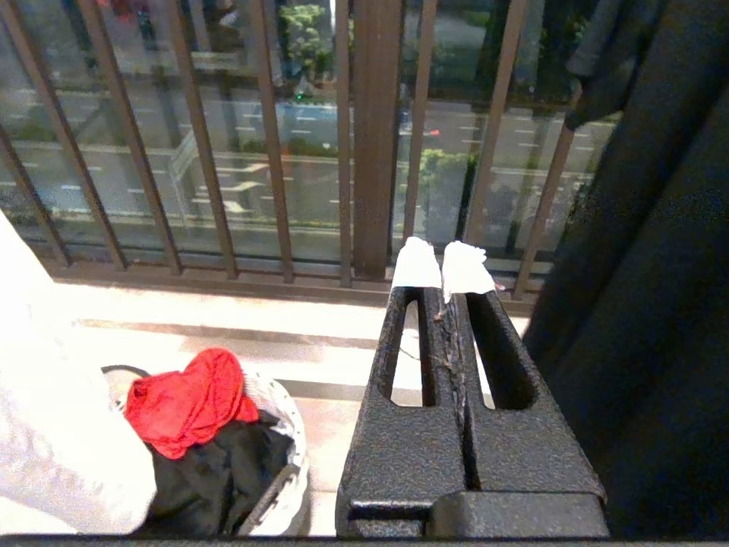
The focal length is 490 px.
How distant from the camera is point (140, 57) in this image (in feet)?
2.85

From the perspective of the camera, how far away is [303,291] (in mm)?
1139

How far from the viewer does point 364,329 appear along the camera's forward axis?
43.22 inches

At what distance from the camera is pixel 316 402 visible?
1262 millimetres

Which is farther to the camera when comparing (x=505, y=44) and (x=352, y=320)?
(x=352, y=320)

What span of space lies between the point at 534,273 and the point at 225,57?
750mm

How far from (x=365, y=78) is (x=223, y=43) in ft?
0.81

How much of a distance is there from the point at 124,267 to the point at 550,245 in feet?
3.19

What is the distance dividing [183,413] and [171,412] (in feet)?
0.07

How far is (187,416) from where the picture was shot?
0.84 meters

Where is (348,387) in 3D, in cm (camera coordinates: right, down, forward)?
(-3.5, 28.4, 122.8)

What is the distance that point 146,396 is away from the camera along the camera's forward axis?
2.946 ft

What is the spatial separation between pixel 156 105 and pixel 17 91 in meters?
0.26

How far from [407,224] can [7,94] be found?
2.593 feet

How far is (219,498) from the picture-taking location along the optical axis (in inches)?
30.67

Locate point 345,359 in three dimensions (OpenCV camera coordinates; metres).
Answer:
(-0.041, 0.206, 1.182)

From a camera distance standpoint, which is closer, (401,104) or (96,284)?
(401,104)

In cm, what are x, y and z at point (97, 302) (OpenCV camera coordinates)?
(-60.6, 6.7, 116.6)

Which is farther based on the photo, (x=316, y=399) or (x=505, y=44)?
(x=316, y=399)

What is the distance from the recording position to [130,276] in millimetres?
1189

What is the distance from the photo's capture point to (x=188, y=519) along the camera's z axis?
77.6 centimetres
